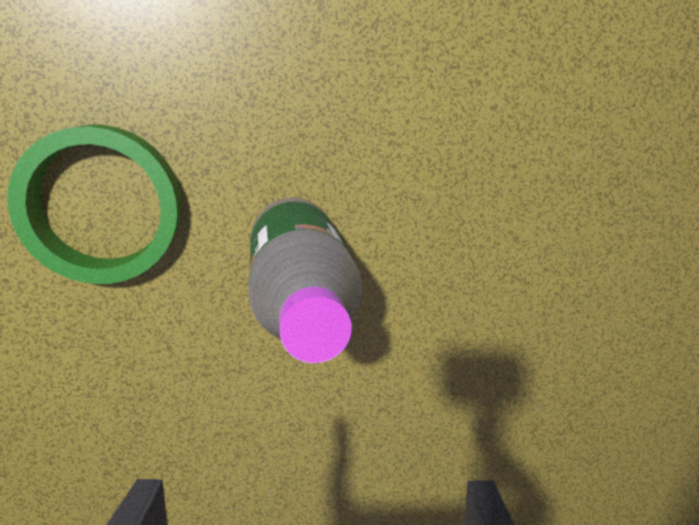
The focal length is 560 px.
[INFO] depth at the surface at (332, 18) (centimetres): 35
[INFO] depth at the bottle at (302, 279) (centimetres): 25
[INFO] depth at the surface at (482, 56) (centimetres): 37
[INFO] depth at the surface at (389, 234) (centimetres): 40
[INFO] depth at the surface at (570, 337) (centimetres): 44
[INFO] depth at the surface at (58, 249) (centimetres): 35
